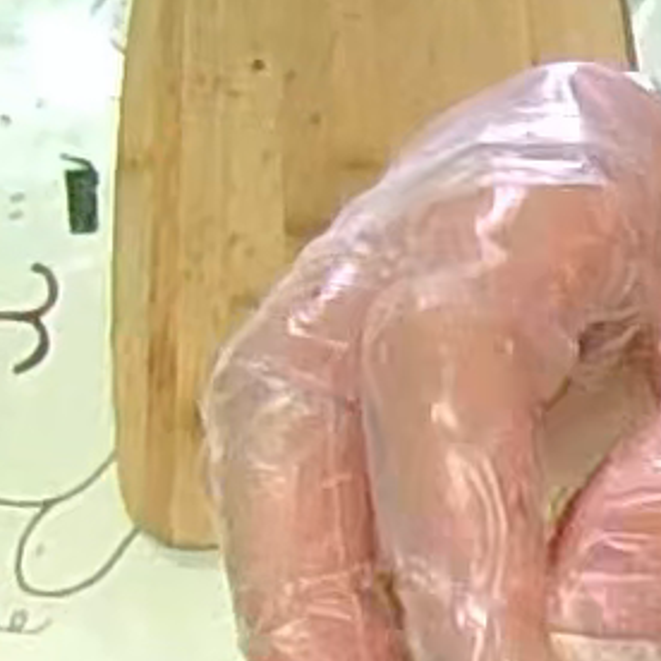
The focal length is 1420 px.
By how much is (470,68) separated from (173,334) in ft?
0.49

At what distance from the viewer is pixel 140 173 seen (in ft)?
1.80

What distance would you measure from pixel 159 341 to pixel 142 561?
77 millimetres

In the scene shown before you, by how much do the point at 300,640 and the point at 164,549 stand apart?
14.35 inches

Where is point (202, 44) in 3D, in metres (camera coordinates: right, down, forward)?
(-0.050, -0.111, 0.554)

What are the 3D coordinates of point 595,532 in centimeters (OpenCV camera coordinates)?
(2.7, 2.1, 14.8)

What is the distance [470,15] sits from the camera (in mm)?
543

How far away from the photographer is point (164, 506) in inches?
19.97

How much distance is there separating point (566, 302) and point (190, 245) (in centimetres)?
38.8

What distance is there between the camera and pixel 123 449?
0.52 meters

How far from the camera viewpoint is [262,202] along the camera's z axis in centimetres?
53.7

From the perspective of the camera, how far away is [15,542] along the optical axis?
518mm

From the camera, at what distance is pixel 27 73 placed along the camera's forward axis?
1.880ft

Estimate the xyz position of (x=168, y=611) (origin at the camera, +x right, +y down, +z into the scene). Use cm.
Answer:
(-5.4, 9.5, 50.8)

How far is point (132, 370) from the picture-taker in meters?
0.53

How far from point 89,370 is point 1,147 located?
10.0 centimetres

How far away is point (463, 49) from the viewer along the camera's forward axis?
54.1 cm
